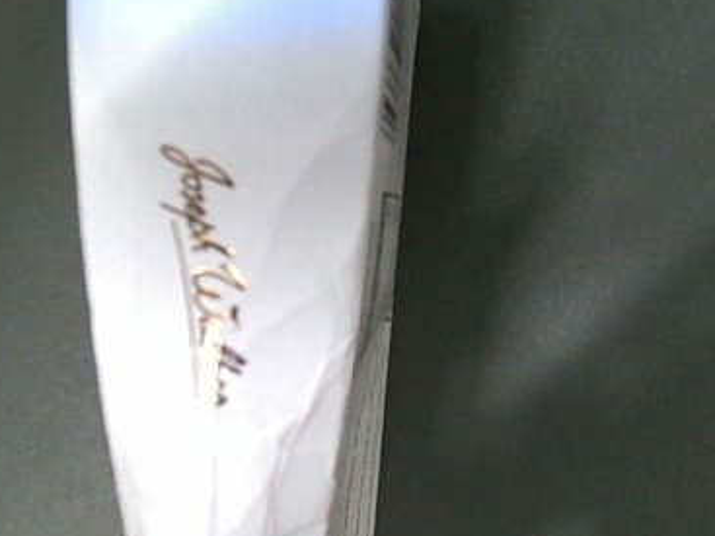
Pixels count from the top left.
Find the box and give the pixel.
(242,322)
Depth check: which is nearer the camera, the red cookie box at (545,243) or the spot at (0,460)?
can't see any red cookie box
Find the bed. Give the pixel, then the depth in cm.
not in frame
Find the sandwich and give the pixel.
no sandwich in view
